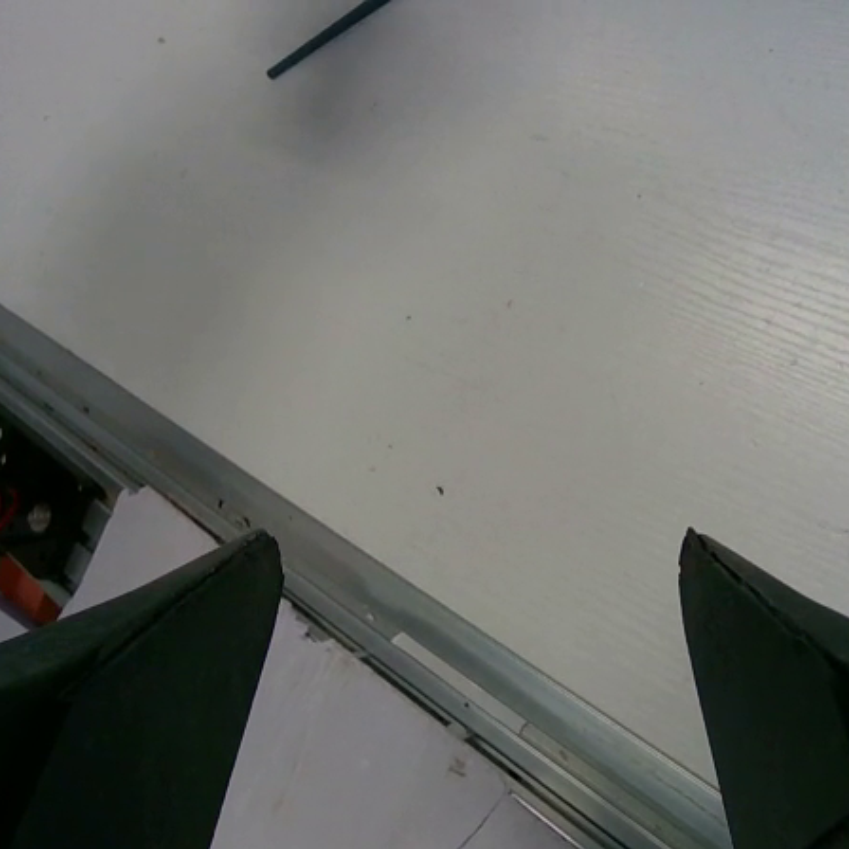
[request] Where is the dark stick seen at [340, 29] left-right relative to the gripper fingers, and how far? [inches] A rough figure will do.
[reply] 4 in left
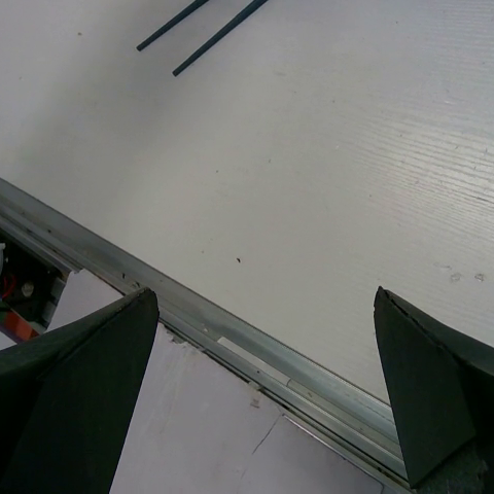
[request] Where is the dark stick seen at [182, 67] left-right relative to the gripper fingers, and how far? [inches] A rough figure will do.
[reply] 4 in left
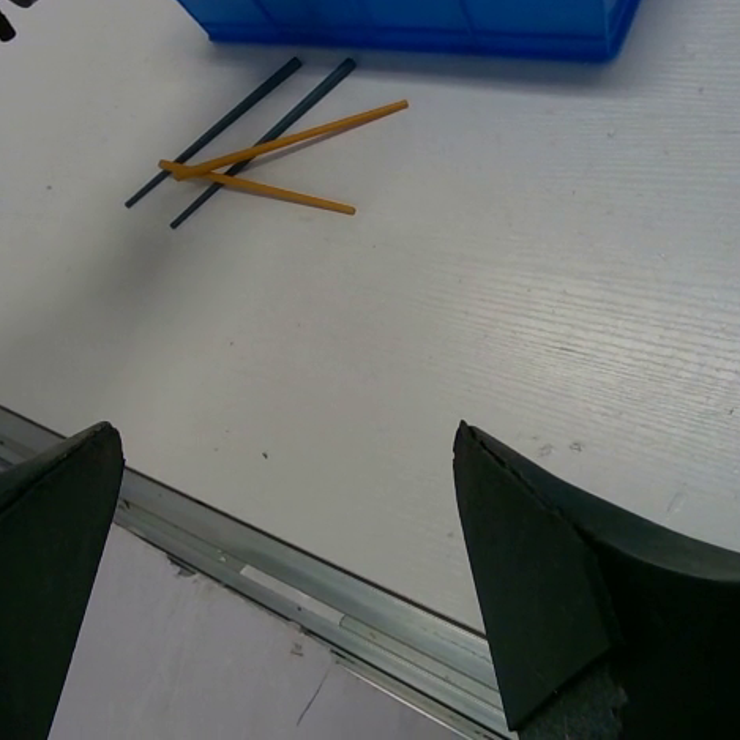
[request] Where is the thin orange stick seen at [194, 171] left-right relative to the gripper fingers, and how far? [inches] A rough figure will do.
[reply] 4 in left
